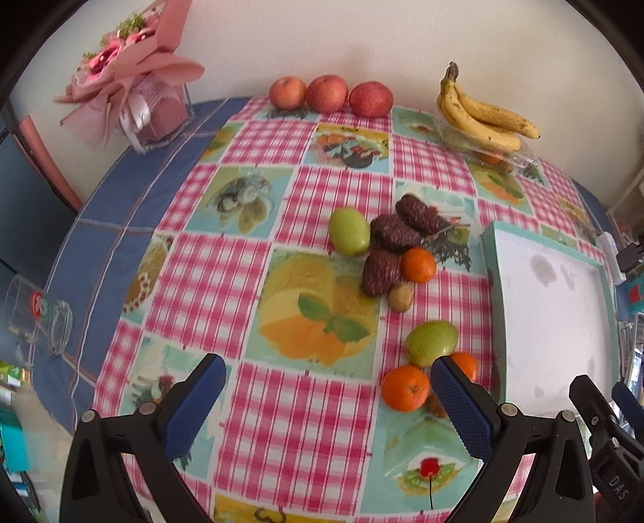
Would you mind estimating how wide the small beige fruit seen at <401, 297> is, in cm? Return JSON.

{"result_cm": 2.2}

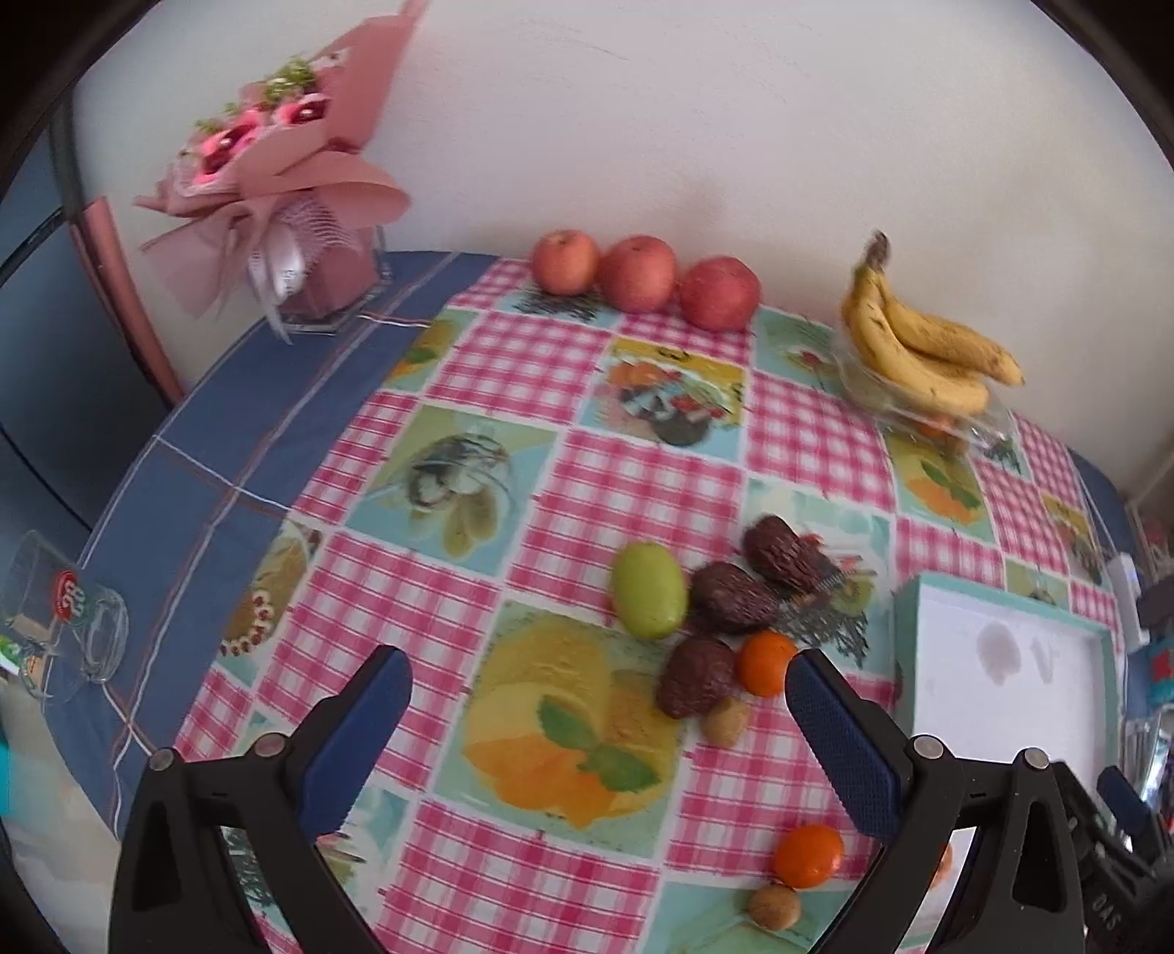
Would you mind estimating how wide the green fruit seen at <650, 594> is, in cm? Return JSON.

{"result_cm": 3.7}

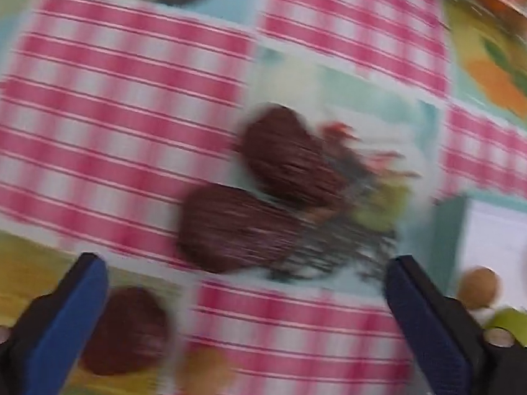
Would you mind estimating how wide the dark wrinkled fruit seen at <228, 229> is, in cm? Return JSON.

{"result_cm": 3.3}

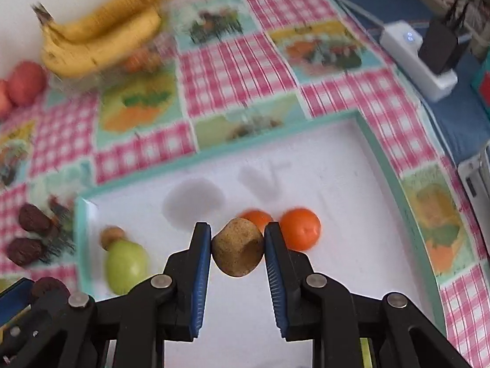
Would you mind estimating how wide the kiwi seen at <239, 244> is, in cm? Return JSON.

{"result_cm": 2.5}

